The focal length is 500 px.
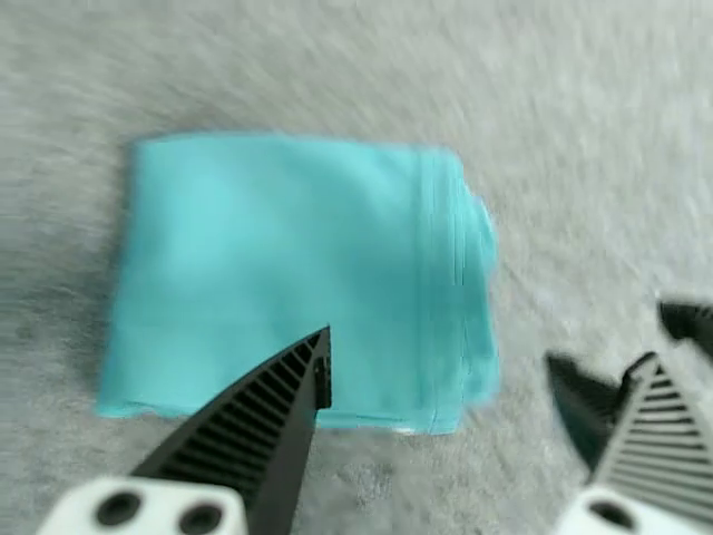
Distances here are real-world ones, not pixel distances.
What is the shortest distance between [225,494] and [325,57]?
10.85 inches

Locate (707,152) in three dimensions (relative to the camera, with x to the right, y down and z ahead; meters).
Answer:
(0.237, -0.078, 0.340)

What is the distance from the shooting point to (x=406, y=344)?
8.57 inches

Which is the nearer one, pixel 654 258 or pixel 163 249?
pixel 163 249

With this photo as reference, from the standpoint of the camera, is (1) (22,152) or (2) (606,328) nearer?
(1) (22,152)

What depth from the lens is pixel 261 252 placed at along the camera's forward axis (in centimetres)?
22.4

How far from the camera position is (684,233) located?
0.314 metres

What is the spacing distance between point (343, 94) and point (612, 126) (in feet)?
0.581

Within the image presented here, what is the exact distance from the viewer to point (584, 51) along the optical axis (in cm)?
34.3

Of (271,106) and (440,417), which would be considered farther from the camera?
(271,106)

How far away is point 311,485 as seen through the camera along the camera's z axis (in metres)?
0.227

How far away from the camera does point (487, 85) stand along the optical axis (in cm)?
31.7

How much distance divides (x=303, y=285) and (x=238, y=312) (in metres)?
0.030

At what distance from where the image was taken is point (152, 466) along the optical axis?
8.0cm

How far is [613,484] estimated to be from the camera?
79mm

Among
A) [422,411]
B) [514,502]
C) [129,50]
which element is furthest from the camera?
[129,50]

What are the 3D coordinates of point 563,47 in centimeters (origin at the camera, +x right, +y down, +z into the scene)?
(13.9, -14.9, 34.0)

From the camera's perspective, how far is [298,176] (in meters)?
0.235

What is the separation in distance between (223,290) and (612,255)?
223mm

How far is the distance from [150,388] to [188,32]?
0.199 meters

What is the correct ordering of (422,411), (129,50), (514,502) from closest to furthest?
(422,411) < (514,502) < (129,50)

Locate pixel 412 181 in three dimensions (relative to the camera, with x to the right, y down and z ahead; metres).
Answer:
(0.027, -0.041, 0.238)

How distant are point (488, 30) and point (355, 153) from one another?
0.161 metres
